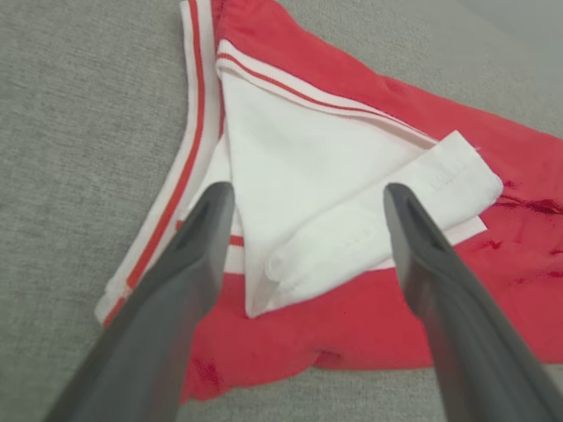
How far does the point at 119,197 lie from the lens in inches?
6.23

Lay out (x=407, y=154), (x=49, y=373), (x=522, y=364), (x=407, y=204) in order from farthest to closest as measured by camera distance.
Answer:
(x=407, y=154)
(x=49, y=373)
(x=407, y=204)
(x=522, y=364)

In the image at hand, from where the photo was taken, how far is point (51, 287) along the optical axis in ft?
0.463

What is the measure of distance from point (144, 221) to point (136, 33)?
0.093 m

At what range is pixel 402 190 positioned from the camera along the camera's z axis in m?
0.099

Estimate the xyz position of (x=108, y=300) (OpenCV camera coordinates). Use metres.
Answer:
(-0.057, 0.029, 0.144)

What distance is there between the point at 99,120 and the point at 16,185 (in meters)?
0.038

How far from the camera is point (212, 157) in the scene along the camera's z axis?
168 mm

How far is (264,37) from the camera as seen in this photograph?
0.632 feet

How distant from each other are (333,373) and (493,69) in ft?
0.998

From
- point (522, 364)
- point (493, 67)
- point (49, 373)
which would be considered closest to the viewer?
point (522, 364)

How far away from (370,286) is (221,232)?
10.1 centimetres

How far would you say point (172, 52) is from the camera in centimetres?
19.2

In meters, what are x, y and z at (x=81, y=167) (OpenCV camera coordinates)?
(-0.074, -0.017, 0.156)

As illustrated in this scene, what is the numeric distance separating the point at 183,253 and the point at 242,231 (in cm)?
7.6

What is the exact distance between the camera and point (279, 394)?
6.26 inches

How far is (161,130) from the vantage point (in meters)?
0.174

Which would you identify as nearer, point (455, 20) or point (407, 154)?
point (407, 154)

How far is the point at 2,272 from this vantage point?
0.137 meters

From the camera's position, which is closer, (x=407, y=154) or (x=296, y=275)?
(x=296, y=275)

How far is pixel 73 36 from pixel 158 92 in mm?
42

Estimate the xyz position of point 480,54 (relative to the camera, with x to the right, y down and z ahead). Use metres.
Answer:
(0.181, -0.143, 0.341)

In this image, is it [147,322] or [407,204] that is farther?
[407,204]
